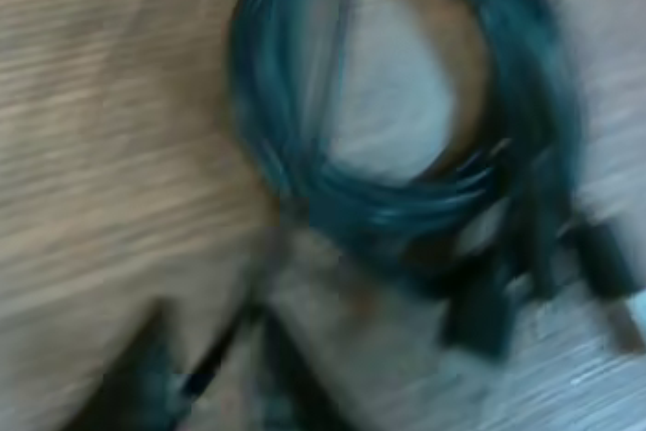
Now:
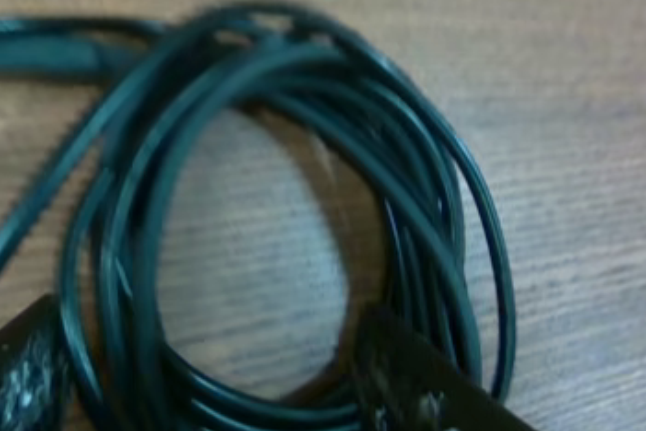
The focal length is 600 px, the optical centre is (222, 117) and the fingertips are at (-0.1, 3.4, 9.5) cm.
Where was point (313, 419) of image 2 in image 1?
[441, 190]
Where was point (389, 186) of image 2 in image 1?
out of view
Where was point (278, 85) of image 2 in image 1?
out of view
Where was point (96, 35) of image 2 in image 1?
out of view
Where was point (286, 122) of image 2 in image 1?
out of view
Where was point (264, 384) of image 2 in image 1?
[395, 170]
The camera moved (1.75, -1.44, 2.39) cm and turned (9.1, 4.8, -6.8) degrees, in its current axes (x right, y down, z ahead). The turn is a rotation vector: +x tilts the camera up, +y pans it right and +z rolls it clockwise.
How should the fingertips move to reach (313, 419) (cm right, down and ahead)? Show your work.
Match in image 1: (441, 190)
Lens distortion: small
Without the rotation = (441, 190) rotated by (-9.1, -4.8, 6.8) degrees = (376, 309)
Disparity in y = 309 - 419 = -110 px
Pixels from centre = 309 - 117 = 192 px
Depth = (focal length · move down - pixels from centre · move ahead) / disparity = (600 · (-1.44) - 192 · 2.39) / (-110) = (-864 - 458.88) / (-110) = -1322.88 / (-110) = 12.0 cm
Right of the camera = (x - centre x) · depth / focal length = (313 - 222) · 12.0 / 600 = 1.8 cm
Down from the camera = (y - centre y) · depth / focal length = (419 - 117) · 12.0 / 600 = 6.0 cm
Offset = (right, down, depth) - fingertips = (1.8, 6.0, 12.0) - (-0.1, 3.4, 9.5) = (1.9, 2.6, 2.5) cm
Between the fingers? no
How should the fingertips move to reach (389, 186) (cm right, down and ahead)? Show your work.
Match in image 1: out of view, so can't triangulate
Depth ≈ 13.6 cm
Right of the camera = (x - centre x) · depth / focal length = (389 - 222) · 13.6 / 600 = 3.8 cm
Down from the camera = (y - centre y) · depth / focal length = (186 - 117) · 13.6 / 600 = 1.6 cm
Offset = (right, down, depth) - fingertips = (3.8, 1.6, 13.6) - (-0.1, 3.4, 9.5) = (3.9, -1.8, 4.1) cm
Between the fingers? no
